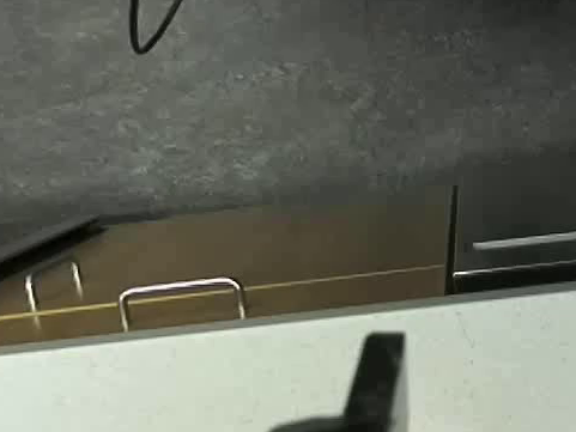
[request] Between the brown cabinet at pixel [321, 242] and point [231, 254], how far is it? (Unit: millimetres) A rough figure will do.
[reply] 100
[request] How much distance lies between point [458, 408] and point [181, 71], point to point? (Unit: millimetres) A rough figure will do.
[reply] 845
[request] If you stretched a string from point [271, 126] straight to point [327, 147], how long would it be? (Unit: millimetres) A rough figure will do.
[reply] 88
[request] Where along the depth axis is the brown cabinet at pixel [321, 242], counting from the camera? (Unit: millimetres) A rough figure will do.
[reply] 971
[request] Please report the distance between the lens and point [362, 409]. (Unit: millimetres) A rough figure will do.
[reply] 128
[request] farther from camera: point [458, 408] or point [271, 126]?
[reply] point [271, 126]
